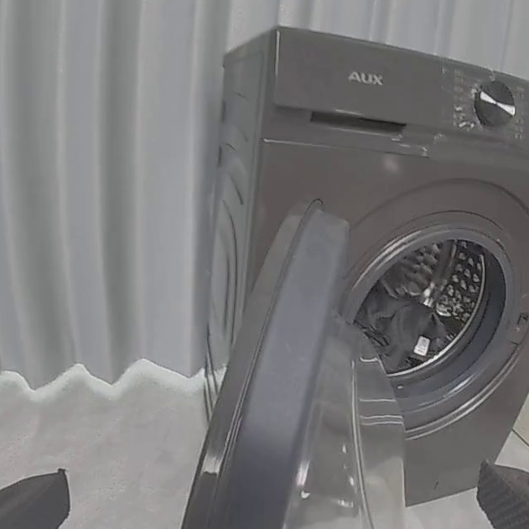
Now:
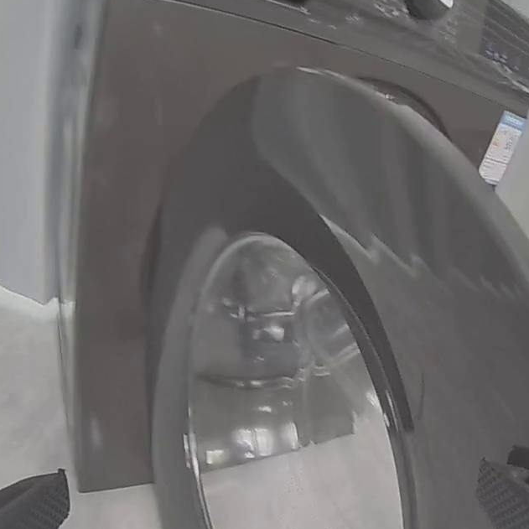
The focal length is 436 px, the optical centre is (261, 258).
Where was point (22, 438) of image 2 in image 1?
[174, 488]
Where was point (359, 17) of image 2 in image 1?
[442, 135]
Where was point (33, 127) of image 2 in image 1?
[183, 228]
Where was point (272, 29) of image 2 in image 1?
[378, 155]
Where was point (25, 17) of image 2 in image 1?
[172, 140]
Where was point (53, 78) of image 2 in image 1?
[198, 188]
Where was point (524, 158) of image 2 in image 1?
out of view
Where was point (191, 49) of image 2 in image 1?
[322, 176]
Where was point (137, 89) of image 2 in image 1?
[286, 207]
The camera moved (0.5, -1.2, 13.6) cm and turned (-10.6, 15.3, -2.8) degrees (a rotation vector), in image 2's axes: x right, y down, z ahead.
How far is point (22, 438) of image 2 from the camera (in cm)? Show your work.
In image 1: (174, 488)
Lens distortion: too large to triangulate
Depth ≈ 68.5 cm
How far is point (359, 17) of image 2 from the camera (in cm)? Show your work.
In image 1: (442, 135)
Lens distortion: too large to triangulate
Depth ≈ 37.4 cm
